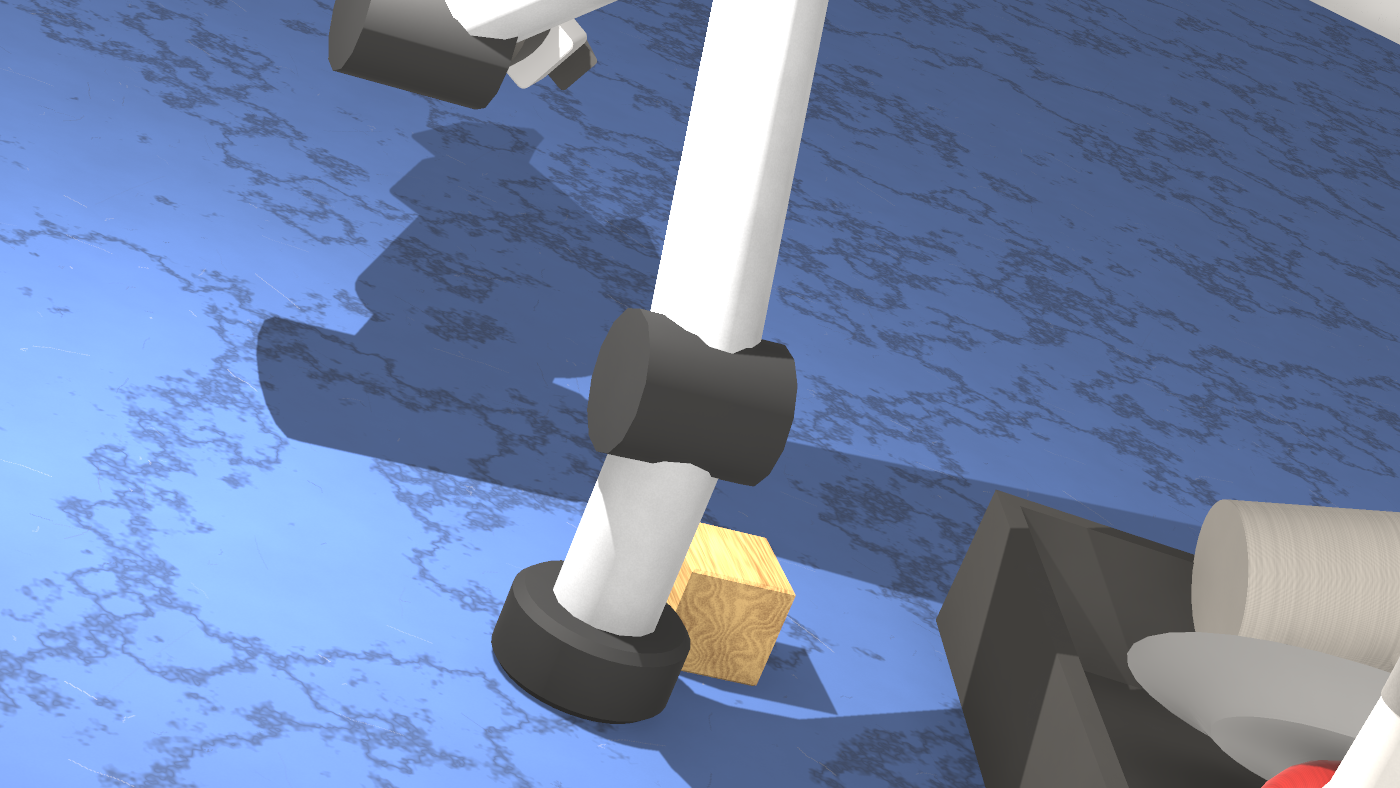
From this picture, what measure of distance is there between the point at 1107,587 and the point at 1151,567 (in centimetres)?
2.3

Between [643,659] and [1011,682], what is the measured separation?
7.47 inches

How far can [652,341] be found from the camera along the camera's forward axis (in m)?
1.121

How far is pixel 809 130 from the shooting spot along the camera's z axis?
212.7 centimetres

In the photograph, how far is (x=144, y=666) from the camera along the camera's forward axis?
3.537 feet

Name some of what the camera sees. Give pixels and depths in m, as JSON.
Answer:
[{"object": "mug", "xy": [1301, 578], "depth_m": 1.308}]

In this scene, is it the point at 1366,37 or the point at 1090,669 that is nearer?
the point at 1090,669

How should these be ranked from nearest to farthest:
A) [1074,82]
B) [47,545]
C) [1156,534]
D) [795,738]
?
[47,545], [795,738], [1156,534], [1074,82]

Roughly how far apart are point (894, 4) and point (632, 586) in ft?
5.099

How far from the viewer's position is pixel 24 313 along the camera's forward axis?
1.322 m

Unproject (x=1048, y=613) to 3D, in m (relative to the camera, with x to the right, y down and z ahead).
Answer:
(0.154, 0.097, 1.253)

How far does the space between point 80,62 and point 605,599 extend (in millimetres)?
657

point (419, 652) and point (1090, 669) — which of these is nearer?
point (419, 652)

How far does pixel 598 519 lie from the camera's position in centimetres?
116.0

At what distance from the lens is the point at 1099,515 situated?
63.51 inches

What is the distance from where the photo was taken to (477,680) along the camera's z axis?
1166mm

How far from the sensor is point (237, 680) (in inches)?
43.08

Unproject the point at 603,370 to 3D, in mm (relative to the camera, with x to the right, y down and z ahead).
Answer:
(-39, -10, 1159)
